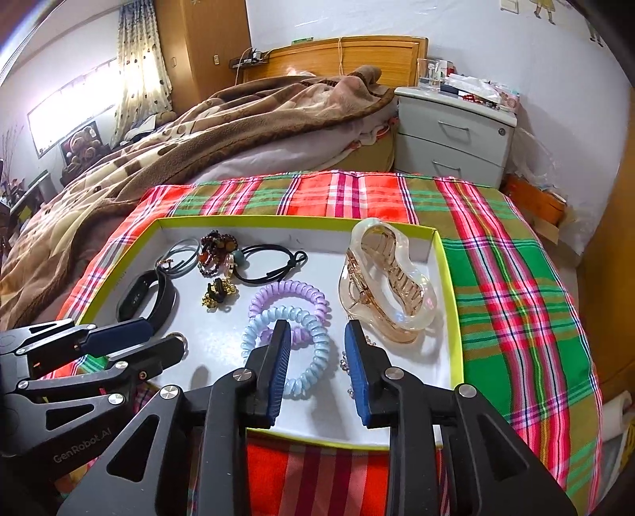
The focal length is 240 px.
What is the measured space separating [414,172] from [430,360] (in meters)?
0.782

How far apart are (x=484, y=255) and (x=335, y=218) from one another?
0.144 m

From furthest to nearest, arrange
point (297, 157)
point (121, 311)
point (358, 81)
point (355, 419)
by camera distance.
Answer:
point (358, 81), point (297, 157), point (121, 311), point (355, 419)

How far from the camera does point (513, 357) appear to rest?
120 mm

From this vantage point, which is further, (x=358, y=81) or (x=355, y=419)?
(x=358, y=81)

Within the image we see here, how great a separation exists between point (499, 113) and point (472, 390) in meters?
0.775

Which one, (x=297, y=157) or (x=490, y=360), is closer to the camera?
(x=490, y=360)

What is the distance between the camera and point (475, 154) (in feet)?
1.867

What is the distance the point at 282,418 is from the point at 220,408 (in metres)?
0.073

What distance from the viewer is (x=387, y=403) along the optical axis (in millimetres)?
68

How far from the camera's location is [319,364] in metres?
0.129

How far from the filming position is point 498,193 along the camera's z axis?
261 millimetres

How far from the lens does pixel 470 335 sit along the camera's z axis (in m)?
0.141

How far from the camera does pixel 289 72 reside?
122.1 centimetres

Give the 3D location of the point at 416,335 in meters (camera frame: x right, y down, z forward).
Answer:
(0.060, 0.041, 0.133)

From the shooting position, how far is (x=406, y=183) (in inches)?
10.79

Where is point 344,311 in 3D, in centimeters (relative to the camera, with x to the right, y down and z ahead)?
(1.9, 3.1, 16.5)

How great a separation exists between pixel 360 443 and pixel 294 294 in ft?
0.364

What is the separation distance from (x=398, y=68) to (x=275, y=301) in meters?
1.194

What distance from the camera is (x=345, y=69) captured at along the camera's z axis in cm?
98.0

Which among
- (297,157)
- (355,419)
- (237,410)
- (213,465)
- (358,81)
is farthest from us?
(358,81)

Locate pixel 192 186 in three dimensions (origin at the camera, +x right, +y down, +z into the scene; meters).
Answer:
(-0.190, -0.124, 0.328)

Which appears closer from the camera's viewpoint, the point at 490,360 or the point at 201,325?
the point at 490,360
